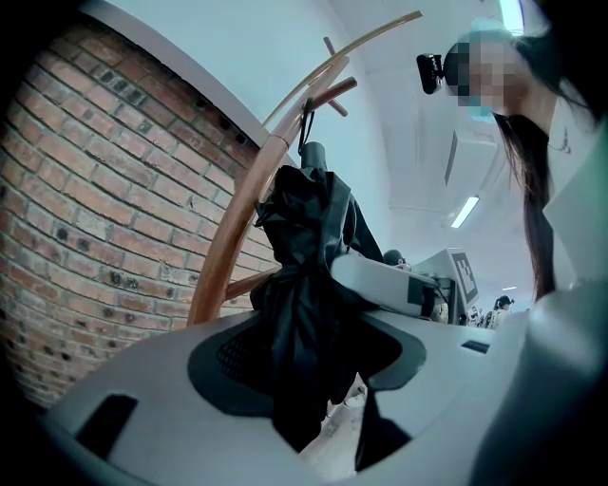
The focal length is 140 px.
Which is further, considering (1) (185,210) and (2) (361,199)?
(2) (361,199)

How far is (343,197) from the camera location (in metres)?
0.11

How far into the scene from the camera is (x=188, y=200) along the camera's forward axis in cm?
35.5

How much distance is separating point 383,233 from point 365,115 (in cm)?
203.4

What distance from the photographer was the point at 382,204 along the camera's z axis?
6.855 feet

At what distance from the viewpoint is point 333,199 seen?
11.1cm

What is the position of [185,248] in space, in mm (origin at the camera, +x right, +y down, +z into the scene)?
(-367, 24, 368)

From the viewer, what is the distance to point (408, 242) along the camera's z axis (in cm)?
312.3

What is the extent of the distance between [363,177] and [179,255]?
1.38m

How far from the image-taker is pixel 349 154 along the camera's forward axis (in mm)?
890

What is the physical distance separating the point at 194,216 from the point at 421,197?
3309 millimetres

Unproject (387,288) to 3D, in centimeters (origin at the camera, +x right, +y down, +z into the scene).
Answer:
(5.1, 3.0, 8.0)

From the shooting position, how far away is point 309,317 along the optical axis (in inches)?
3.50

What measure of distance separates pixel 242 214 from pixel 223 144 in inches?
17.49

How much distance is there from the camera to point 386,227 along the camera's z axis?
2.76m

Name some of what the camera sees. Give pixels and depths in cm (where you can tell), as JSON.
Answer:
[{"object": "rack", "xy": [227, 246], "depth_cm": 13.6}, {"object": "strap", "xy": [307, 129]}, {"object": "black fabric", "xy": [309, 246], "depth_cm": 10.5}]

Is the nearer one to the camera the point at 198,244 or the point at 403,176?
the point at 198,244

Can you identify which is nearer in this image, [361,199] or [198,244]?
[198,244]
